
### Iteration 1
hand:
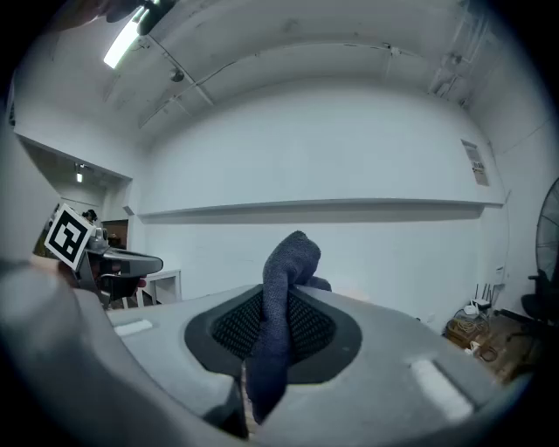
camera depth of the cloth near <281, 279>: 10 centimeters
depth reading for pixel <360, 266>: 94 centimeters

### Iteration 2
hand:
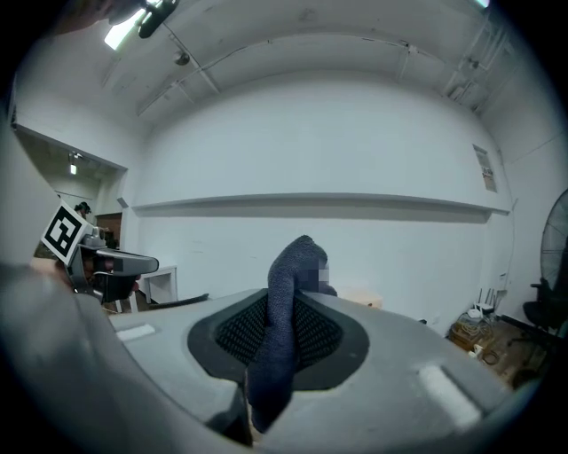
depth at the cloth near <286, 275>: 10 centimeters
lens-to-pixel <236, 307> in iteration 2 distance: 7 centimeters

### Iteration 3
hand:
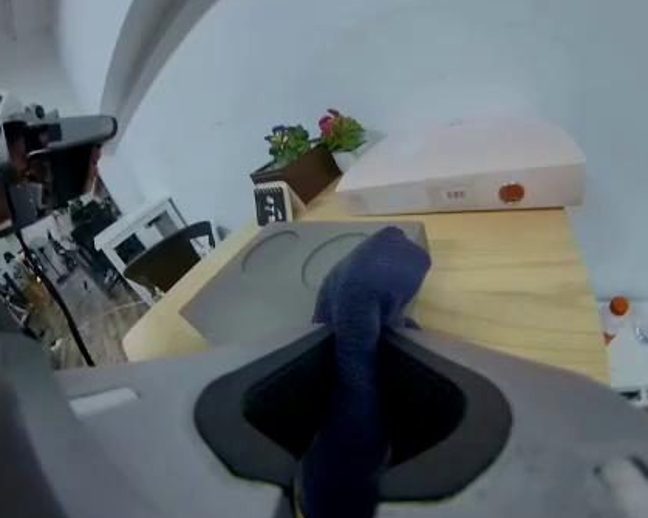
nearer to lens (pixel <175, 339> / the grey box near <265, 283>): The grey box near <265, 283>
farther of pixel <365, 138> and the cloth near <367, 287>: Pixel <365, 138>
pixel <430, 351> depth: 8 centimeters
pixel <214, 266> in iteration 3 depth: 44 centimeters
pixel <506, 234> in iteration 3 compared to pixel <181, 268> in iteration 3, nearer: Pixel <506, 234> in iteration 3
